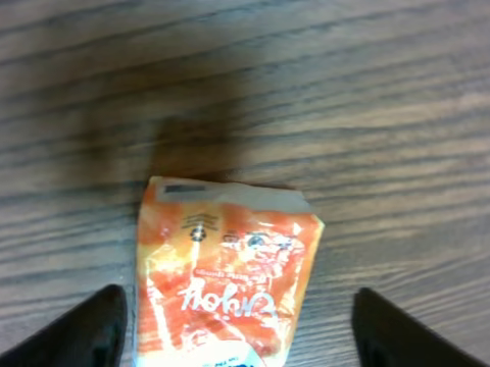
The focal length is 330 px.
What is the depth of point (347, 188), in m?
0.124
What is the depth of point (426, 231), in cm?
13.7
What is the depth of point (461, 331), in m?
0.163
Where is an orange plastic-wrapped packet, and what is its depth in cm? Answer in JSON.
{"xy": [230, 233], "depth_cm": 9.3}
